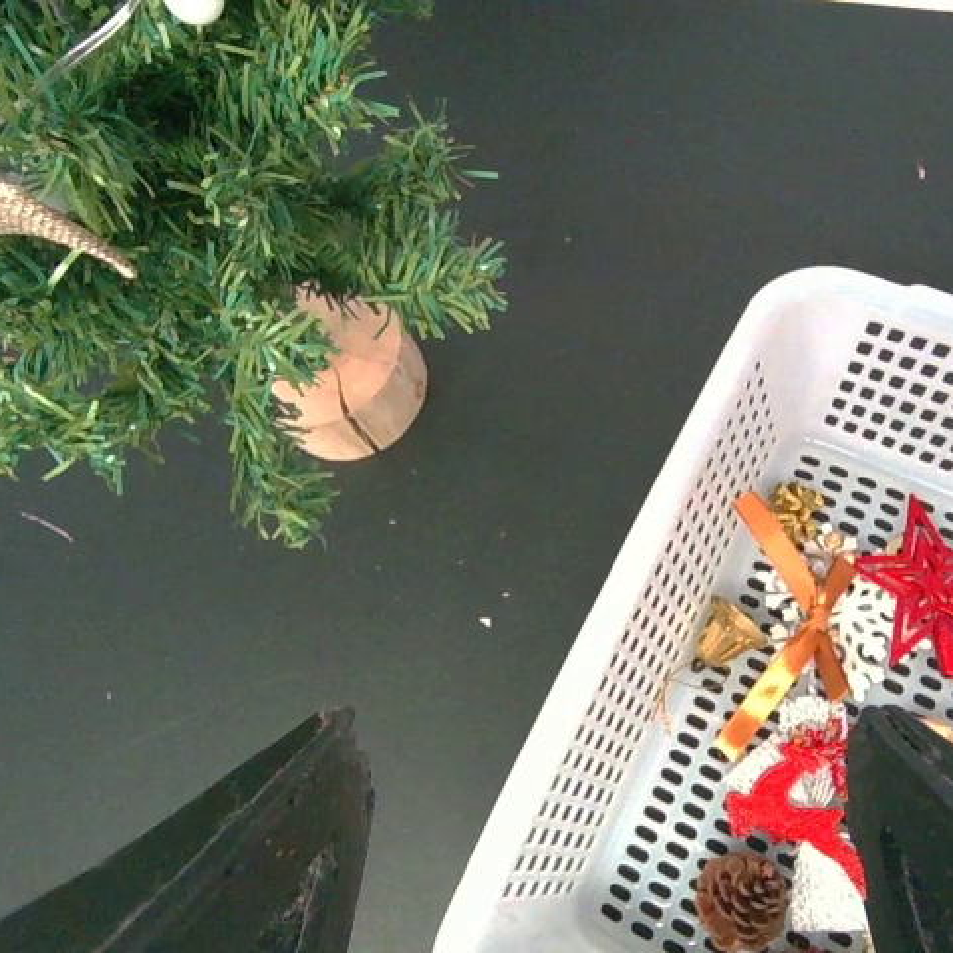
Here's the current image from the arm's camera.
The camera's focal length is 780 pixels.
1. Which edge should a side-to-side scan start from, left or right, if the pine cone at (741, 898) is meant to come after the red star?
Right.
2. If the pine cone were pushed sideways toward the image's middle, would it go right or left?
Left.
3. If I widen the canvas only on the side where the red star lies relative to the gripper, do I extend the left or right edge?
Right.
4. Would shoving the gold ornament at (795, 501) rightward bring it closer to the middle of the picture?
No.
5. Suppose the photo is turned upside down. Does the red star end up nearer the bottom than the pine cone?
Yes.
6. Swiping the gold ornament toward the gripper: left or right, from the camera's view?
Left.
